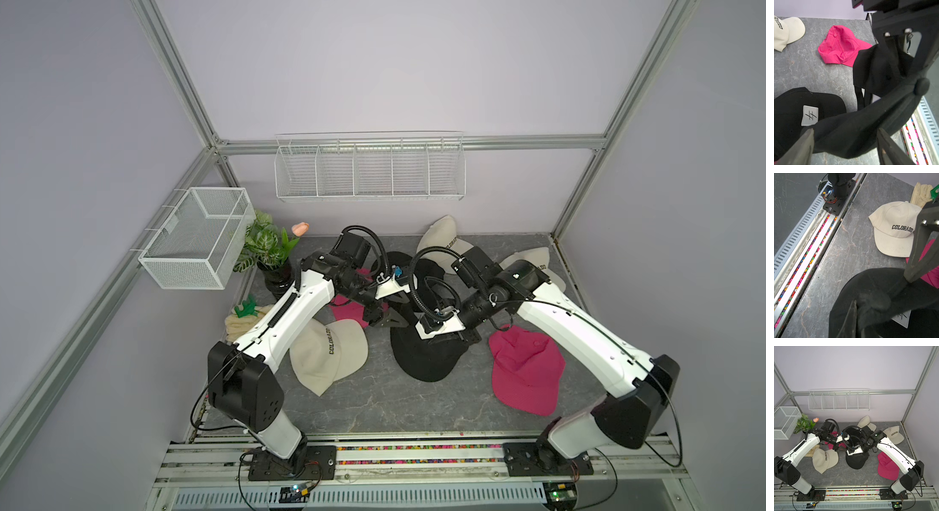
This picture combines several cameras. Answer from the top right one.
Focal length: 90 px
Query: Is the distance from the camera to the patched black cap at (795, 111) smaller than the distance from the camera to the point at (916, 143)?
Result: Yes.
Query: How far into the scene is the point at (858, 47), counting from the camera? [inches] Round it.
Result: About 16 in from the camera.
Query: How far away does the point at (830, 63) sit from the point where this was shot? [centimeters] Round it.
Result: It's roughly 40 cm from the lens.
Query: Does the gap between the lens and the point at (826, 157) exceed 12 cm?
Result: Yes.
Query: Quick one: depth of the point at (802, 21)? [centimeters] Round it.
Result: 48 cm from the camera.
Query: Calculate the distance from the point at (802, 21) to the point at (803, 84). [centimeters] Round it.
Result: Looks like 37 cm.
